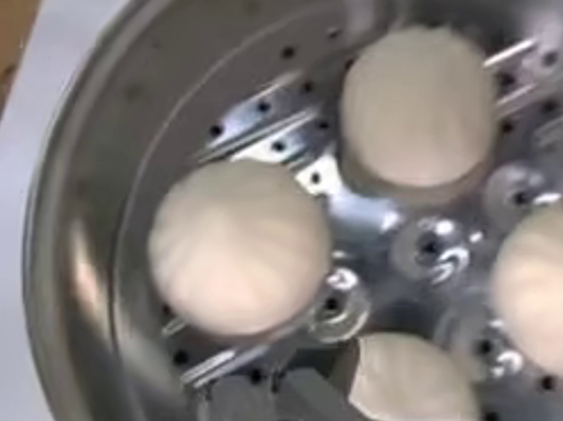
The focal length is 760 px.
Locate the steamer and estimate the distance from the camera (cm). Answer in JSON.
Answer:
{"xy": [74, 215], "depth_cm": 32.3}

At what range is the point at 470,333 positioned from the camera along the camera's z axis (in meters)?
0.333

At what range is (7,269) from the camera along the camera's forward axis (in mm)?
544

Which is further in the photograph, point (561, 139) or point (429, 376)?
point (561, 139)

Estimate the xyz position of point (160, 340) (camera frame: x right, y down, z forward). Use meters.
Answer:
(-0.049, 0.056, 0.353)

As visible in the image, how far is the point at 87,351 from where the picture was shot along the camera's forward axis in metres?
0.311

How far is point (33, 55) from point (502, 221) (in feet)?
1.286

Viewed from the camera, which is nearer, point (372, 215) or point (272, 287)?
point (272, 287)

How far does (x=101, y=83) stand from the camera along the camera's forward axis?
0.324m

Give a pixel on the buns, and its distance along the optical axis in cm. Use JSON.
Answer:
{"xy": [418, 110], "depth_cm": 33.0}

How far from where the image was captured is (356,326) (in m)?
0.343

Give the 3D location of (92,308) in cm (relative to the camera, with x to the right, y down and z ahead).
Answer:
(-7.2, 3.9, 33.2)

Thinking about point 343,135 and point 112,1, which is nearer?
point 343,135

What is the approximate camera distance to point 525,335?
12.11 inches

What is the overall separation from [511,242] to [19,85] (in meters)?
0.405

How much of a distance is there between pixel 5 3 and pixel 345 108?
4.445 ft

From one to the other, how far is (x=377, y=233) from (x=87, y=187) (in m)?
0.124

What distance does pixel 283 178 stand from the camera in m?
0.332

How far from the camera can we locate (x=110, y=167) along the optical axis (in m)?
0.349
